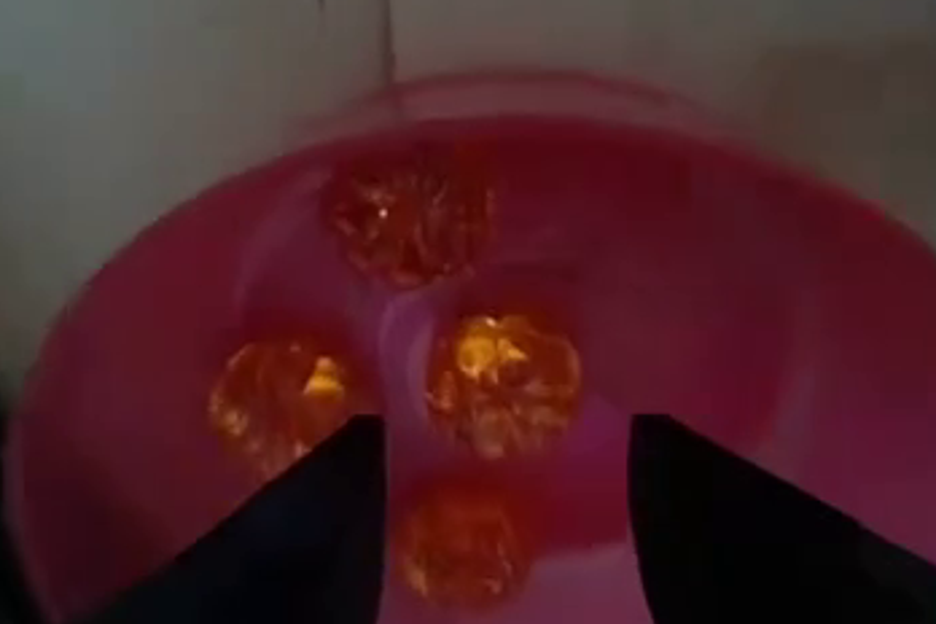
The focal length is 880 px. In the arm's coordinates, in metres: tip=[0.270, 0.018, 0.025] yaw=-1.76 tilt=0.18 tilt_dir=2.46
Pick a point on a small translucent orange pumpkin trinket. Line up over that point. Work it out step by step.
Small translucent orange pumpkin trinket: pixel (504, 380)
Where the gripper would land: (497, 333)
Offset right in the picture ~ 0.002 m
Offset up in the picture ~ -0.008 m
Picture right, in the arm's axes = (cos(yaw), sin(yaw)) = (cos(-1.76), sin(-1.76)) = (-0.188, -0.982)
Picture up, in the arm's axes = (-sin(yaw), cos(yaw)) = (0.982, -0.188)
Move = offset right * picture right + offset up * picture up = 0.002 * (-0.188, -0.982) + (-0.008) * (0.982, -0.188) = (-0.008, 0.000) m
New position = tip + move = (0.270, 0.018) + (-0.008, 0.000) = (0.262, 0.018) m
Length of the move = sqrt((-0.008)**2 + 0.000**2) = 0.008 m
Lined up to begin with (within 0.02 m)? 0.008 < 0.02, so yes
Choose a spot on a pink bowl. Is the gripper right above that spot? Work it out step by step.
Pink bowl: pixel (767, 313)
Where the gripper would land: (497, 333)
Offset right in the picture ~ 0.040 m
Offset up in the picture ~ 0.002 m
Picture right, in the arm's axes = (cos(yaw), sin(yaw)) = (cos(-1.76), sin(-1.76)) = (-0.188, -0.982)
Picture up, in the arm's axes = (-sin(yaw), cos(yaw)) = (0.982, -0.188)
Move = offset right * picture right + offset up * picture up = 0.040 * (-0.188, -0.982) + 0.002 * (0.982, -0.188) = (-0.006, -0.040) m
New position = tip + move = (0.270, 0.018) + (-0.006, -0.040) = (0.264, -0.022) m
Length of the move = sqrt((-0.006)**2 + (-0.040)**2) = 0.040 m
Lined up (within 0.02 m)? 0.040 >= 0.02, so no
